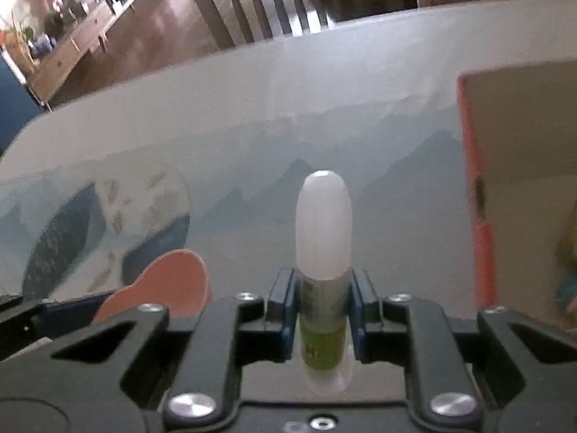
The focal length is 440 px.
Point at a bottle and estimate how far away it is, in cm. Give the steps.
Pixel: (325, 213)
Edge pixels: (297, 271), (351, 271)
Apparent span = 351 - 297 = 54 px
True span ≈ 1.3 cm
Distance = focal length * true span / apparent span = 440 * 1.3 / 54 = 10.6 cm
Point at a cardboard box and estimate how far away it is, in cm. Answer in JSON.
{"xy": [542, 130], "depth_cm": 27.2}
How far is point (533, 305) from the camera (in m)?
0.245
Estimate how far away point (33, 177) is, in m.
0.563
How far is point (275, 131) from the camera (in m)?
0.445
